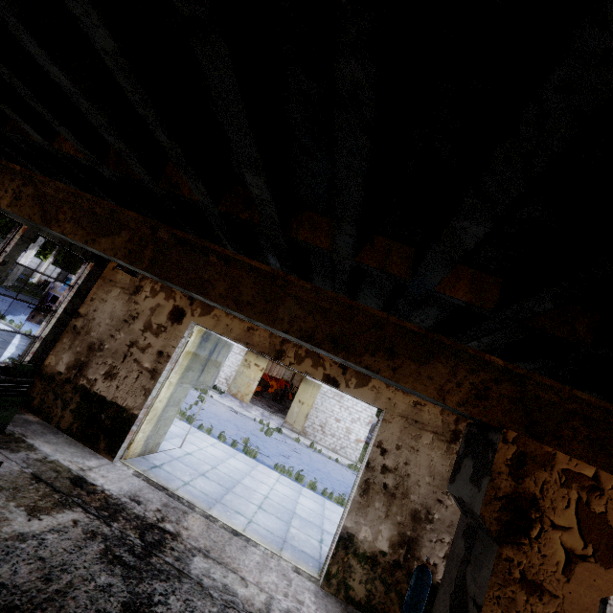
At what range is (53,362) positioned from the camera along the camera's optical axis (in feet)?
27.5

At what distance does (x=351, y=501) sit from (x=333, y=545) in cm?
103

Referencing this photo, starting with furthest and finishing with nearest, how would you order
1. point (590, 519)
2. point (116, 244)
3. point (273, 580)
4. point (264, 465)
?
point (264, 465) > point (273, 580) > point (116, 244) > point (590, 519)

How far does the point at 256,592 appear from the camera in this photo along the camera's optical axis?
18.1ft

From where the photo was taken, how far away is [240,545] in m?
6.64

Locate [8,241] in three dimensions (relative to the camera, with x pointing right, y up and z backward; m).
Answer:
(-6.48, 1.40, -6.66)

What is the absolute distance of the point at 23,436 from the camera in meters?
6.89

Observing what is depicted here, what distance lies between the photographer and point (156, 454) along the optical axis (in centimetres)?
933

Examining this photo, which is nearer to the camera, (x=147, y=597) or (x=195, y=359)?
(x=147, y=597)

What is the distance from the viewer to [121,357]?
8.27 metres

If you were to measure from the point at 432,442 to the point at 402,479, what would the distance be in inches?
42.5

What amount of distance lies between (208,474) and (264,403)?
21.0m

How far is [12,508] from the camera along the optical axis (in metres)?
4.87

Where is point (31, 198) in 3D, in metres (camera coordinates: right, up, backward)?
(-2.58, 1.01, -2.88)

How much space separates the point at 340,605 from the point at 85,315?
940cm

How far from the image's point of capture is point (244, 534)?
7070 millimetres

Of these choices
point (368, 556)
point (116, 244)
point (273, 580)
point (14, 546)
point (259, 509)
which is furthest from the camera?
point (259, 509)

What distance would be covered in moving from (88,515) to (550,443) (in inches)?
278

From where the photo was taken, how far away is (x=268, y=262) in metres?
3.38

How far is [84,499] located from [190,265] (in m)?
6.09

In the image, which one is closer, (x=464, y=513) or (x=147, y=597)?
(x=464, y=513)

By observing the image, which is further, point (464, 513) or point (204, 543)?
point (204, 543)

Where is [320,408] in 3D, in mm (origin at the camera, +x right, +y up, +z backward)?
(1148, -8430, -25328)
